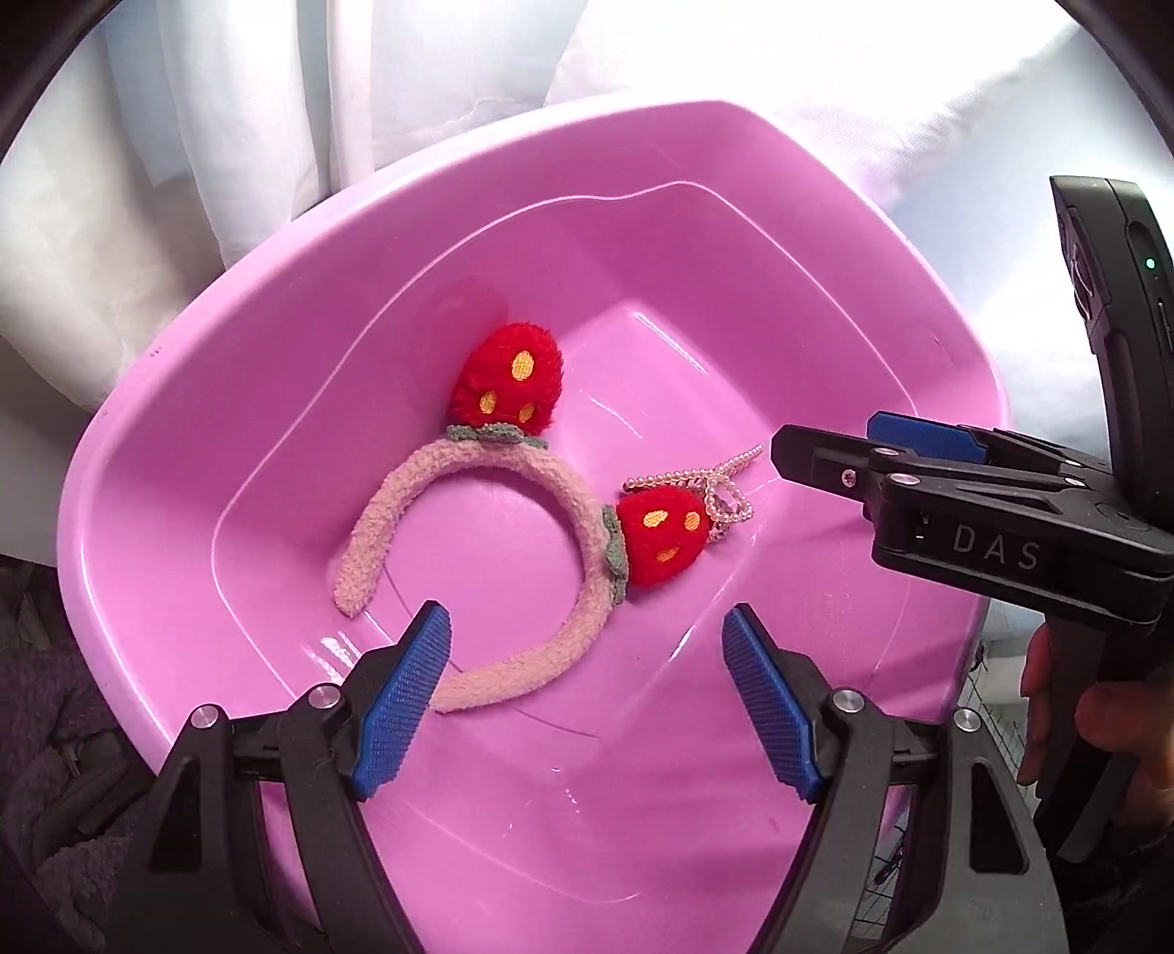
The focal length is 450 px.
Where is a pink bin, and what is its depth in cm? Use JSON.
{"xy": [719, 293], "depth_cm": 27.7}
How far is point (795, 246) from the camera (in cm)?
21.8
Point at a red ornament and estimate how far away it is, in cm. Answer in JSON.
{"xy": [511, 382], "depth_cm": 22.5}
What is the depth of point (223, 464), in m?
0.11
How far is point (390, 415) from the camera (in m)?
0.19
